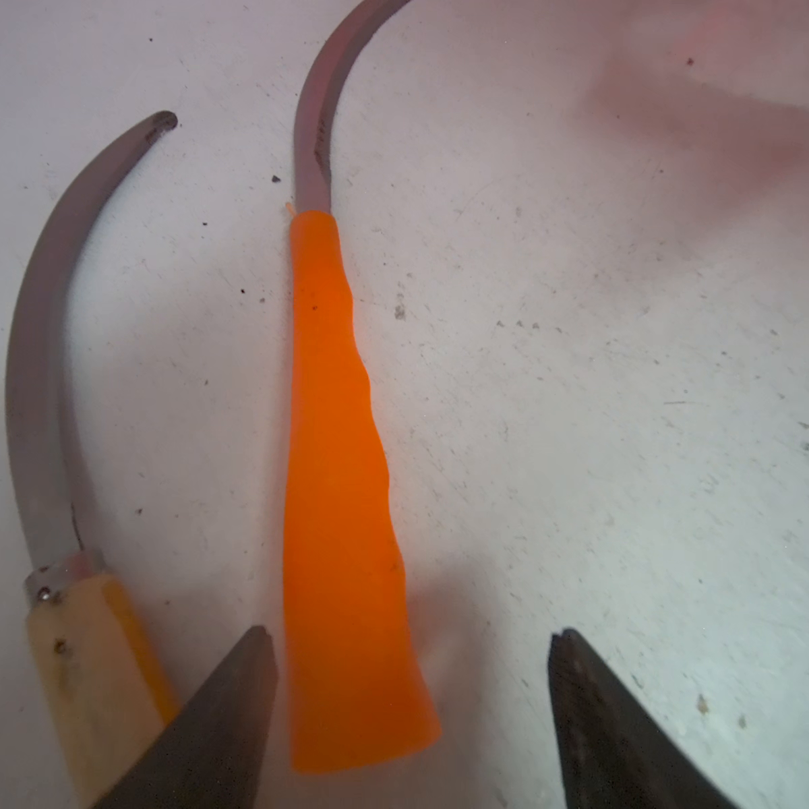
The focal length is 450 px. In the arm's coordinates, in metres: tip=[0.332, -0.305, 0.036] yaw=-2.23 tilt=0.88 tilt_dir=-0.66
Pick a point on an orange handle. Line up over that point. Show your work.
Orange handle: at (361, 700)
Spot straight below the gripper: (408, 644)
Offset right in the picture ≈ -0.010 m
Offset up in the picture ≈ -0.009 m
Picture right, in the arm's axes = (cos(yaw), sin(yaw)) = (cos(-2.23), sin(-2.23)) = (-0.612, -0.790)
Picture up, in the arm's axes = (-sin(yaw), cos(yaw)) = (0.790, -0.612)
Move = offset right × picture right + offset up × picture up = -0.010 × (-0.612, -0.790) + (-0.009) × (0.790, -0.612) = (-0.001, 0.013) m
Goal = tip + move = (0.332, -0.305) + (-0.001, 0.013) = (0.331, -0.292) m
Distance to move = √((-0.001)² + 0.013²) = 0.013 m
Lined up to begin with (within 0.02 m)? 0.013 < 0.02, so yes
